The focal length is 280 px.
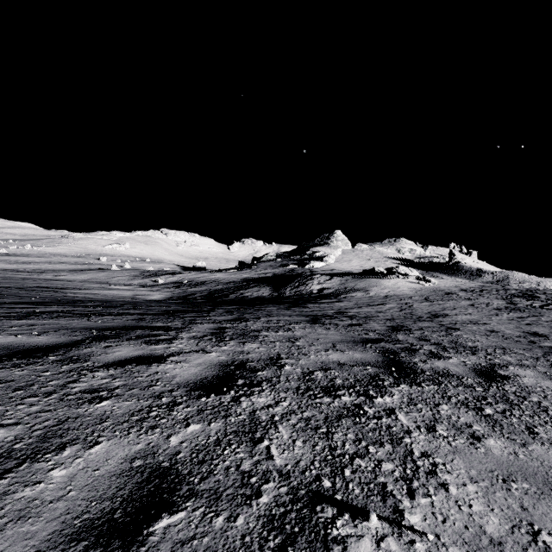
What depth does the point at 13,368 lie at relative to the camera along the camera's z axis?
244cm

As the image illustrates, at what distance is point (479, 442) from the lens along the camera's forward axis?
1811 millimetres

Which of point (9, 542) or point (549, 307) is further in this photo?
point (549, 307)

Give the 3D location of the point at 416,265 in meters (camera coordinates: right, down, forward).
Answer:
(31.99, -2.46, 63.00)

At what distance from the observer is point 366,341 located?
5.00m

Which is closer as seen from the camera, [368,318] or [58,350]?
[58,350]

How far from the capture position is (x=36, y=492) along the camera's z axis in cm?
114

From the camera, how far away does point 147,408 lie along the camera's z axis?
6.29 feet

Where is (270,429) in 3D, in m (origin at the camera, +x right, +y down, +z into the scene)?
(-0.04, 0.98, 1.76)

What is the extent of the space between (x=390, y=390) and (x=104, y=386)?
2.50m

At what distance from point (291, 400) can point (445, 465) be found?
1.08m

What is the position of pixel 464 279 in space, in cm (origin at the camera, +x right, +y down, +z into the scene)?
(3141, 65, 4600)

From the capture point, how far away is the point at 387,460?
1.54 metres

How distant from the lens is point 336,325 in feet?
23.2

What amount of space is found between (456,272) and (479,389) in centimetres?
5768

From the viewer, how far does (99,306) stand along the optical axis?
8.27m

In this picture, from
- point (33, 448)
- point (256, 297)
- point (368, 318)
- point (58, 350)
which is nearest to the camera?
point (33, 448)

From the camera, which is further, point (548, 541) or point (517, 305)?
point (517, 305)

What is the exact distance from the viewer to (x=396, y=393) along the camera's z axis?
2.55m

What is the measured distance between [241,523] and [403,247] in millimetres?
86155

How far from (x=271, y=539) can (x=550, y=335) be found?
32.7 feet

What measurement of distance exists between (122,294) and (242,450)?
82.6 feet

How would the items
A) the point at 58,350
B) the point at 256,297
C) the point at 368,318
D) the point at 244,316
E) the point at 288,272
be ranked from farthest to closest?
the point at 288,272
the point at 256,297
the point at 368,318
the point at 244,316
the point at 58,350
